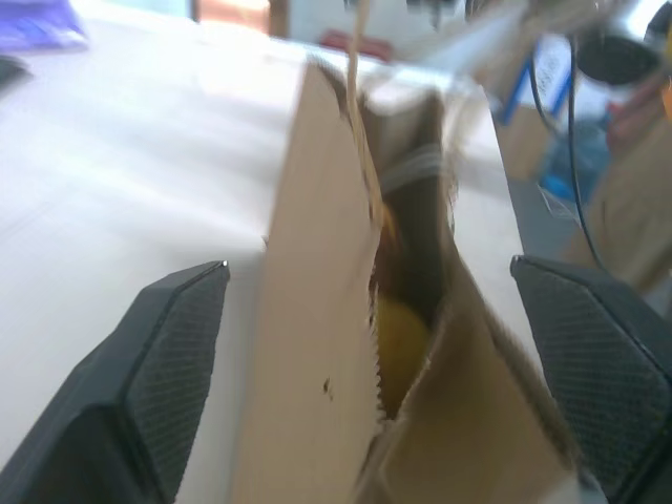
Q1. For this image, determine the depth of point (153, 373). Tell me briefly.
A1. 63 mm, roughly.

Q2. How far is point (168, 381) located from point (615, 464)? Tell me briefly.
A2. About 74 mm, straight-line.

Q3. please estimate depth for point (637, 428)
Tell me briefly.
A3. Somewhere near 62 mm.

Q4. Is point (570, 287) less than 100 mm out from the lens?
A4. yes

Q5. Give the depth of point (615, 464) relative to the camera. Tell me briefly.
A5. Depth: 66 mm.

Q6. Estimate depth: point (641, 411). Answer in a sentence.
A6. The camera is 62 mm from point (641, 411).

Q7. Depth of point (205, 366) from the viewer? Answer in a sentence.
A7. The depth is 85 mm.

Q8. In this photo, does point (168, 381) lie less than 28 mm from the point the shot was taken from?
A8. no

